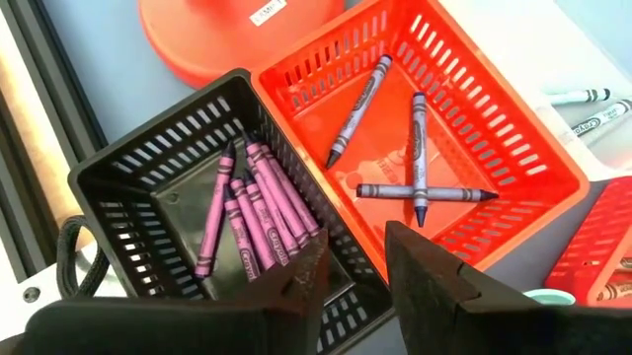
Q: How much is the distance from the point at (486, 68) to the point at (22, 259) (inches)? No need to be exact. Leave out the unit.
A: 11
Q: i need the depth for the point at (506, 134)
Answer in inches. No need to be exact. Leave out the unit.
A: 7
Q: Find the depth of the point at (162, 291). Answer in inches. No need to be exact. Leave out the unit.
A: 7
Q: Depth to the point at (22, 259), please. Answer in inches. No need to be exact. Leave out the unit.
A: 7
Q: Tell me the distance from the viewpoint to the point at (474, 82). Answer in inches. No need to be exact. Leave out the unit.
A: 7
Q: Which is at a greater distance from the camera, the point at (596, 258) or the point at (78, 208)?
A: point at (78, 208)
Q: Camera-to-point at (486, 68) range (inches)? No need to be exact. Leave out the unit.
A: 7
